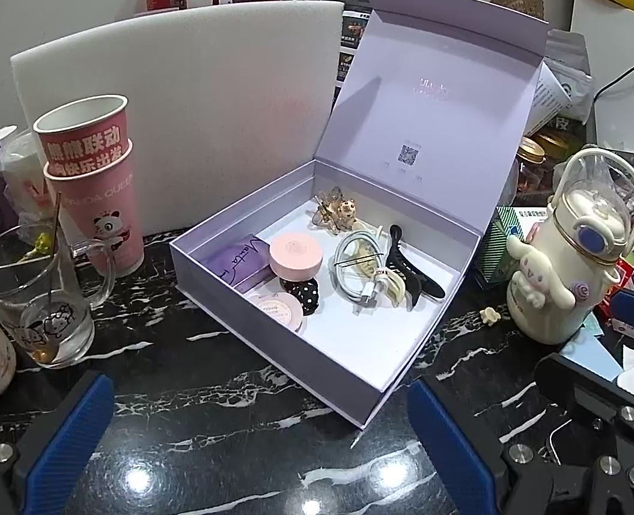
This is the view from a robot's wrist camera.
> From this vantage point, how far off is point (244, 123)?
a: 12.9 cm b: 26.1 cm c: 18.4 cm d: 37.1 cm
d
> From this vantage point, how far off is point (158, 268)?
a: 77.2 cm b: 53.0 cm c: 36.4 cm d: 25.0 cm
c
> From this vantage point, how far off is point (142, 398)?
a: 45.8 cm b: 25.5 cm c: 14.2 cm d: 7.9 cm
b
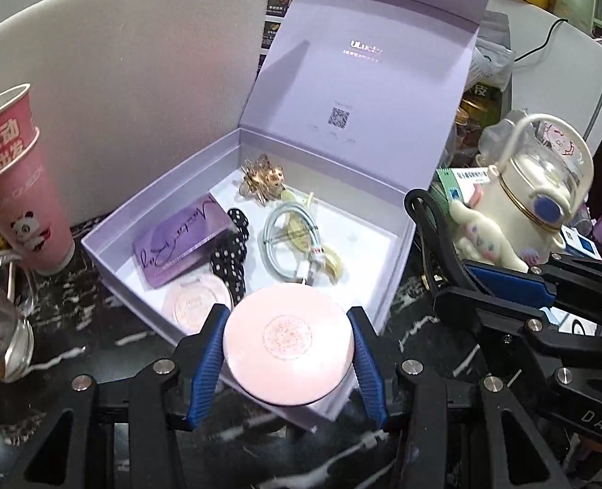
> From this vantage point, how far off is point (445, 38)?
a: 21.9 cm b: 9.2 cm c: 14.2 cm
a
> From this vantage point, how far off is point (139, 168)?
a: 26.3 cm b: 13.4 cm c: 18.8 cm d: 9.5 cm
a
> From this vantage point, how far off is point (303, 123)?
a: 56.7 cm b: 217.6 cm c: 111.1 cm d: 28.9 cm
d
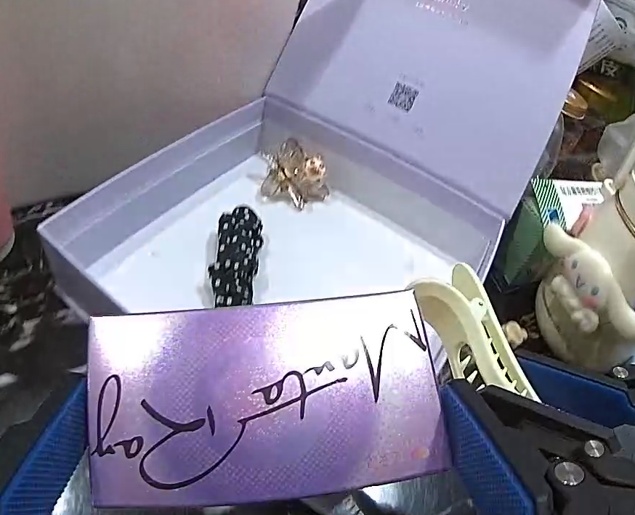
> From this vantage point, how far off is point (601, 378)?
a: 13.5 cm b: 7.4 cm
a
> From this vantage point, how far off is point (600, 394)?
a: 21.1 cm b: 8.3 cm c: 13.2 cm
c
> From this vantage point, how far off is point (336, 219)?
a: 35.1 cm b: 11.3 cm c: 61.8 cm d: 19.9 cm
a
